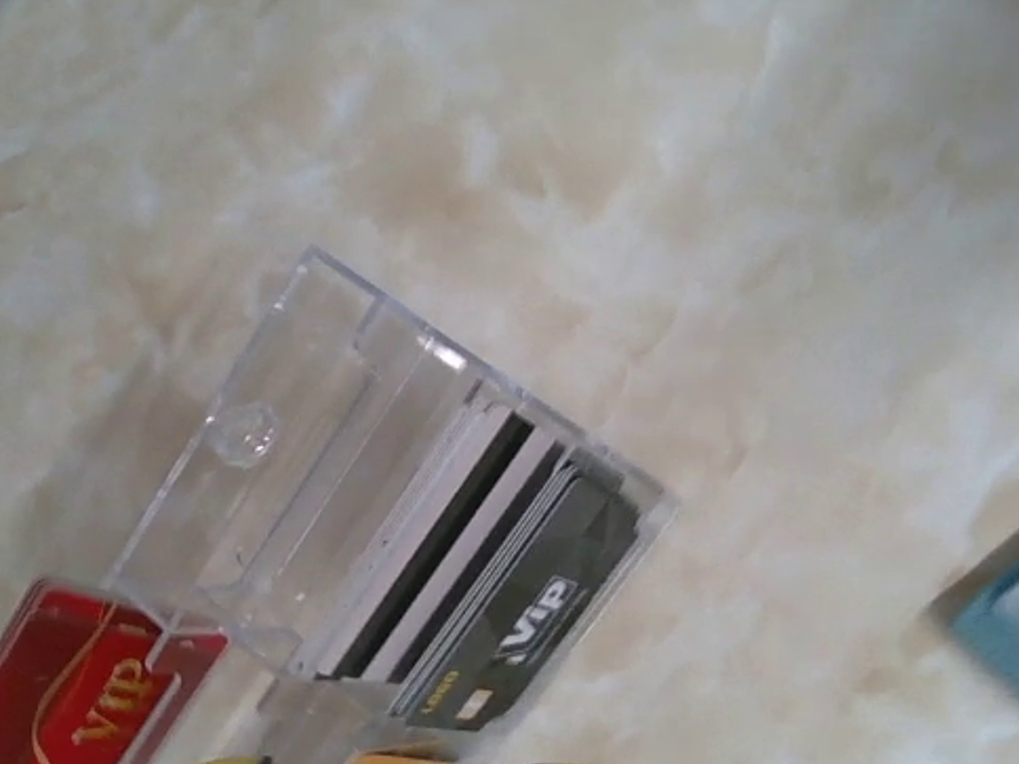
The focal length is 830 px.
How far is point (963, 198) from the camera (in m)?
0.235
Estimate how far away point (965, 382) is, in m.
0.234
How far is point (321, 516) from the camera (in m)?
0.224
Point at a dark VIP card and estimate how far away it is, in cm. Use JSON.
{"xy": [523, 617], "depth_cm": 24.1}
